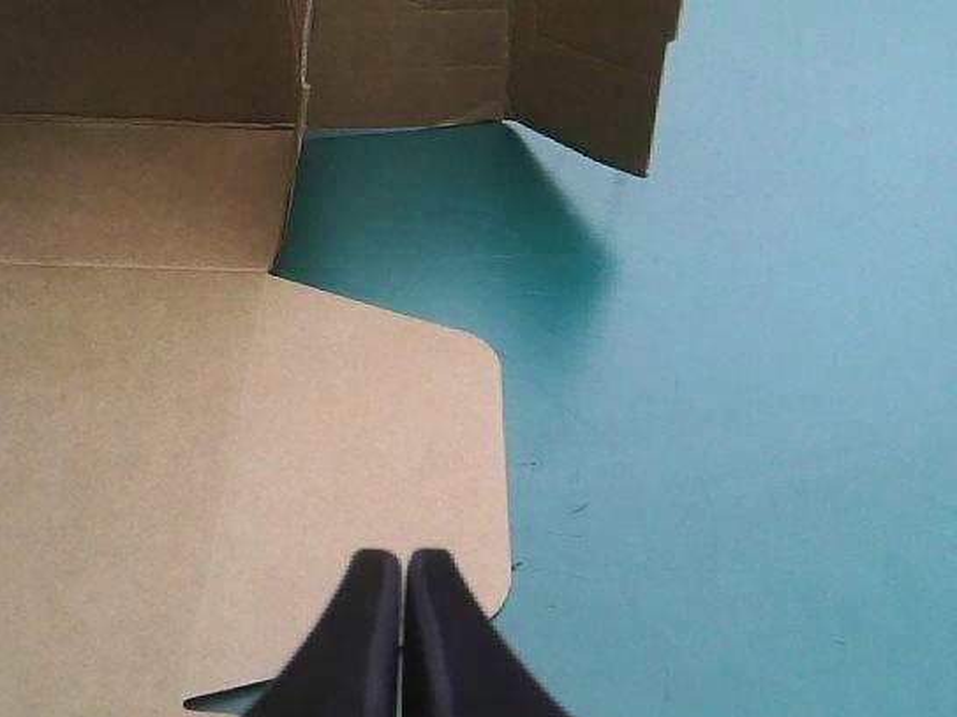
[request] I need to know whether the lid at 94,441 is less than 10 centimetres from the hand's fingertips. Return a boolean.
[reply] false
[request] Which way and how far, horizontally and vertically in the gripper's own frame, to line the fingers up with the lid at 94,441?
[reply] 10.7 centimetres to the left and 5.6 centimetres down
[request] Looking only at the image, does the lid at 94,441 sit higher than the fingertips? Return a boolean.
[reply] true
